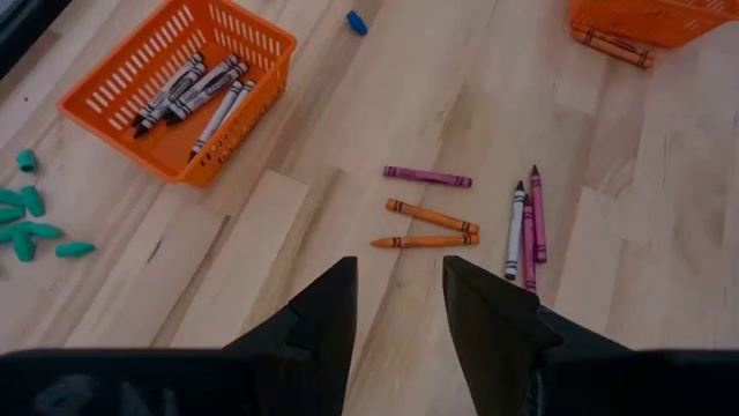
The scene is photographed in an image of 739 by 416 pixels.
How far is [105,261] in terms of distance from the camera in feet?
0.963

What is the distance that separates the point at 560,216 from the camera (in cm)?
33.9

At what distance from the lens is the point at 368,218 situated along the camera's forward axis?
32.3 centimetres

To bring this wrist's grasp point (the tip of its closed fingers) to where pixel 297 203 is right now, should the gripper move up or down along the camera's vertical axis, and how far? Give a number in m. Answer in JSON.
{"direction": "up", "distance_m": 0.026}

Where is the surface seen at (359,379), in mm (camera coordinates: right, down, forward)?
(-10, 128, 285)

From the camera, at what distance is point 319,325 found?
0.065m

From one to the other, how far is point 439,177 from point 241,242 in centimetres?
17.8

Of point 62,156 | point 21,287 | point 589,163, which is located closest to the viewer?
point 21,287

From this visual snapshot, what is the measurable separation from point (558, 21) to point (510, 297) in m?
0.439

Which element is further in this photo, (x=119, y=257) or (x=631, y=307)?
(x=631, y=307)

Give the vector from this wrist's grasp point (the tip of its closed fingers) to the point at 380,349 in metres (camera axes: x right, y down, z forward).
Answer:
(-0.004, 0.089, 0.183)

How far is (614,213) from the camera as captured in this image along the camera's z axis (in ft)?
1.132

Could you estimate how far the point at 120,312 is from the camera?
0.931 feet

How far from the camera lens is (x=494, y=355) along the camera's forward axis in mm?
73

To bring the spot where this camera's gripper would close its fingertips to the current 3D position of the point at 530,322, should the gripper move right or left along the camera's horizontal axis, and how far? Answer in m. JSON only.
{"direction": "right", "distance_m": 0.018}

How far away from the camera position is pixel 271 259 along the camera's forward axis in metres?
0.306

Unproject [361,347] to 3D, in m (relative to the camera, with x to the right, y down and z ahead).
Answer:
(-0.008, 0.106, 0.291)

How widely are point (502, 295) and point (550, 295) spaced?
0.901ft

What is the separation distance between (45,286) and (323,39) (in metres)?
0.319

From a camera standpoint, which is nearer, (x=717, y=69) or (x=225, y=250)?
(x=225, y=250)

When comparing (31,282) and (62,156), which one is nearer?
(31,282)

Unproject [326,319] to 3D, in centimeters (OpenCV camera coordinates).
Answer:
(-0.8, 1.9, 6.7)

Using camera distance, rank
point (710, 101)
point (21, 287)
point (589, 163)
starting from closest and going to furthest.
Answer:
1. point (21, 287)
2. point (589, 163)
3. point (710, 101)

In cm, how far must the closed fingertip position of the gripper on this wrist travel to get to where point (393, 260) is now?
20.6

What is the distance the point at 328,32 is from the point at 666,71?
36.5 centimetres

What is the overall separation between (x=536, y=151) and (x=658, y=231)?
0.133 metres

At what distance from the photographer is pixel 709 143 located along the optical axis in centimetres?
37.7
